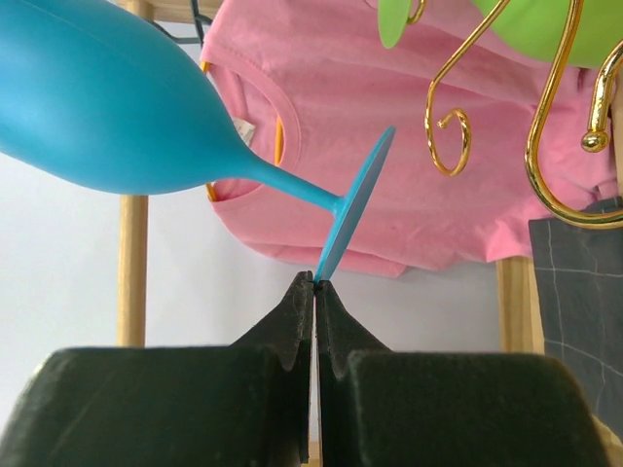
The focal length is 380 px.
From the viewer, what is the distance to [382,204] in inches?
20.69

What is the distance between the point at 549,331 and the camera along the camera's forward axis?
0.512 metres

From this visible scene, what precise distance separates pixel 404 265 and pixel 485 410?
0.576 meters

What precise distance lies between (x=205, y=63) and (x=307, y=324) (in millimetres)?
334

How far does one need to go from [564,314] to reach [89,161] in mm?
543

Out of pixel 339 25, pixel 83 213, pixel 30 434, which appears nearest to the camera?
pixel 30 434

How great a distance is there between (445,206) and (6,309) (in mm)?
646

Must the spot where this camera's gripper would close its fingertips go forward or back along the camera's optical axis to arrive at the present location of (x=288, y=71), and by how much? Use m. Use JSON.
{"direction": "forward", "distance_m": 0.213}

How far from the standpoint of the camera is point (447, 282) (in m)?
0.629

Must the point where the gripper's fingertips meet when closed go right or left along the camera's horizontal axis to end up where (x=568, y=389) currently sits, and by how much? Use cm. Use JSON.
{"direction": "right", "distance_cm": 2.3}

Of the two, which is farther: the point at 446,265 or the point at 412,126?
the point at 446,265

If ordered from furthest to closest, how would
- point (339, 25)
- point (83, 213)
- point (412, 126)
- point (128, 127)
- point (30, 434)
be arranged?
point (83, 213)
point (412, 126)
point (339, 25)
point (128, 127)
point (30, 434)

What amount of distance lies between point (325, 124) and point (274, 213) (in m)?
0.146

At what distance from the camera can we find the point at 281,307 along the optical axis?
10.8cm

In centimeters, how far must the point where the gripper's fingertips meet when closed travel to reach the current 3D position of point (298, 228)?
38.5

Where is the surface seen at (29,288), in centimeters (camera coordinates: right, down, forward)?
(-41.7, 7.5, 54.4)

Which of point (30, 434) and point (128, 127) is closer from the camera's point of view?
point (30, 434)

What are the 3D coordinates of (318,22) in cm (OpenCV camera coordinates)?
(0.1, -18.8, 33.2)

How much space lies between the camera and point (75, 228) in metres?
0.559

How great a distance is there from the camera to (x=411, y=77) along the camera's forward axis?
39.8cm

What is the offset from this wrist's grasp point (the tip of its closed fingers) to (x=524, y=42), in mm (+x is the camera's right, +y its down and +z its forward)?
(140, -150, 104)

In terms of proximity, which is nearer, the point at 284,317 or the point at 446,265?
the point at 284,317

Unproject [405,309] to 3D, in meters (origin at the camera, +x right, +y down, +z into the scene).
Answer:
(0.142, 0.118, 0.615)

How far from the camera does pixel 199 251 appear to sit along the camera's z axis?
58.1 centimetres

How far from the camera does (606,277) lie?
1.270 feet

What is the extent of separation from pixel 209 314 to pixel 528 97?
506 mm

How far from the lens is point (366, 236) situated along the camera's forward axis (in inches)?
21.97
